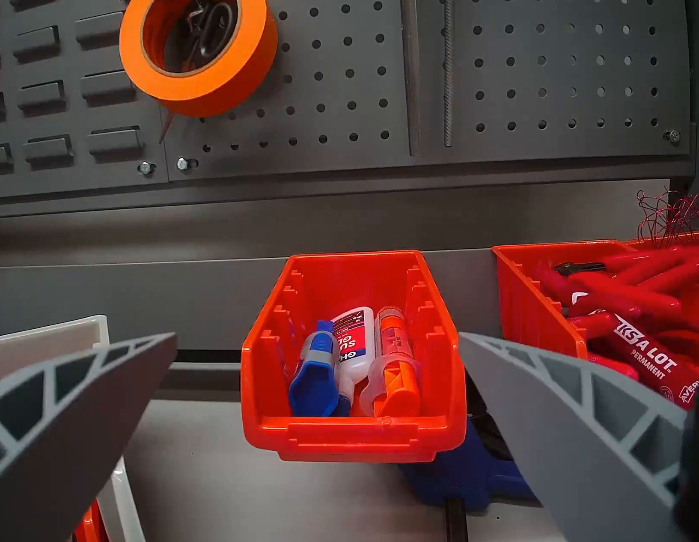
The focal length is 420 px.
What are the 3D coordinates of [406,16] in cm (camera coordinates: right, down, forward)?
(4.5, -18.9, 28.9)

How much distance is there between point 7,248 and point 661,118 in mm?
747

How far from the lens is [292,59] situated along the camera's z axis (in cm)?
31.6

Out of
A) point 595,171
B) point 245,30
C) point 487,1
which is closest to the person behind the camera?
point 245,30

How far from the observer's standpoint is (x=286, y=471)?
33.0 cm

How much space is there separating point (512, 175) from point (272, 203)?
251 millimetres

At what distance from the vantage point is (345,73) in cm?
31.8

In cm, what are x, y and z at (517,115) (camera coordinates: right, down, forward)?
(13.7, -12.2, 32.3)

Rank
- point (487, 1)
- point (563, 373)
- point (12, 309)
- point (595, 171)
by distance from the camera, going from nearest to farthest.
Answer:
point (563, 373) → point (487, 1) → point (595, 171) → point (12, 309)

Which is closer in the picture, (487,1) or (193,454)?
(487,1)

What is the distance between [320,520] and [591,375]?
0.265 meters

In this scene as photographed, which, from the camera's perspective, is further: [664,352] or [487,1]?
[487,1]

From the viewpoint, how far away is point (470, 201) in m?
0.462

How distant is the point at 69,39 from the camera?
0.312 metres

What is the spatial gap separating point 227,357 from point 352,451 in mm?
317

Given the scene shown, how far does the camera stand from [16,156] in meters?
0.347

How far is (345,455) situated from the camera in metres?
0.203

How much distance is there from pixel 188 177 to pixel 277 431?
0.243m

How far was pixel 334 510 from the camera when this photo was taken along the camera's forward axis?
29.3 centimetres

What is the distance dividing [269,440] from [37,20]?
0.409 m

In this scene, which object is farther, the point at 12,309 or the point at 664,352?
the point at 12,309

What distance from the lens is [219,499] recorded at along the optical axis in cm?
30.2

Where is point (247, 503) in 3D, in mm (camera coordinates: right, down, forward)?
(-73, 171, 299)
